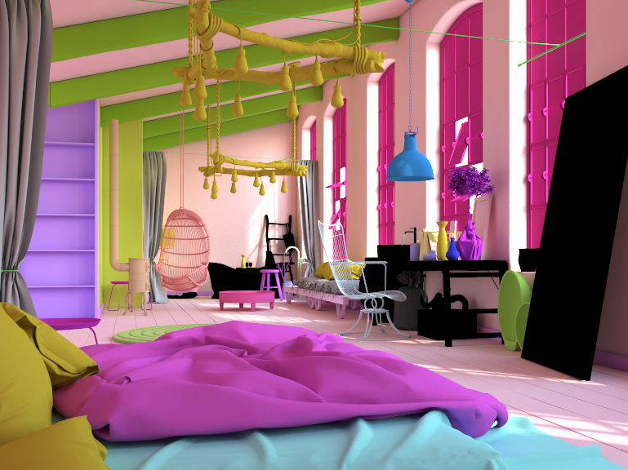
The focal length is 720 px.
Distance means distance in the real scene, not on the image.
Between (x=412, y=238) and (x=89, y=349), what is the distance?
248 inches

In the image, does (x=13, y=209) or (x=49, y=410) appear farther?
(x=13, y=209)

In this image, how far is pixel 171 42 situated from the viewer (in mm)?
8425

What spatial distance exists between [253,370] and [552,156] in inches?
183

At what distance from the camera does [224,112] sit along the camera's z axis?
528 inches

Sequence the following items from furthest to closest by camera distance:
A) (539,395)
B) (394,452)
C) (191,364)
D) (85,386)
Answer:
(539,395) → (191,364) → (85,386) → (394,452)

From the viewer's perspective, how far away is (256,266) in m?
15.7

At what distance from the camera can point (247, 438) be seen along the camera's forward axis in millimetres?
2477

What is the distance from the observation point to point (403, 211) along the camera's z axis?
9757 millimetres

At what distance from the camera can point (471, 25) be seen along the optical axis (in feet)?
27.3

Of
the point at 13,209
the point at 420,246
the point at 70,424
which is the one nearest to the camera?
the point at 70,424

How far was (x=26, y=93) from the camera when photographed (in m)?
5.22

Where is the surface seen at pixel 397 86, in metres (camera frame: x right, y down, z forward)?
(1.15, -2.05, 10.02)

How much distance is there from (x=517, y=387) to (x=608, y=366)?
1.24 meters

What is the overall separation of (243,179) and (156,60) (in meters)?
6.72

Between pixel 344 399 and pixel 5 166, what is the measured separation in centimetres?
348

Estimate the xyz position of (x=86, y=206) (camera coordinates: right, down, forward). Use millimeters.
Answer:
(-3062, -389, 9881)

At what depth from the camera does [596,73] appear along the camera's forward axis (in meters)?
5.72

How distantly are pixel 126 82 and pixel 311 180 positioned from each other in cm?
559

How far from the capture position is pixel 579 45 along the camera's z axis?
6312mm

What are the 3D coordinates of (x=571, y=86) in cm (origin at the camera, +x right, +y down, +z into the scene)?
(229, -132, 642)

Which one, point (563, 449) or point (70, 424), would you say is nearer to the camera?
point (70, 424)

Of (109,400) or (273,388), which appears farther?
(273,388)
